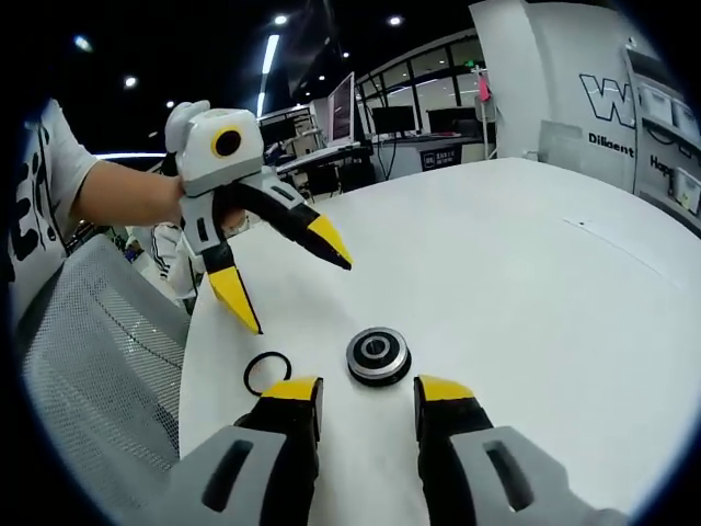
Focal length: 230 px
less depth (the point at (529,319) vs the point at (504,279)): The point at (529,319).
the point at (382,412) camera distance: 0.126m.
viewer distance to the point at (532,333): 0.142m.
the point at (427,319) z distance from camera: 0.185m.
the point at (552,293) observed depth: 0.167m.
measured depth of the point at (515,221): 0.294m.
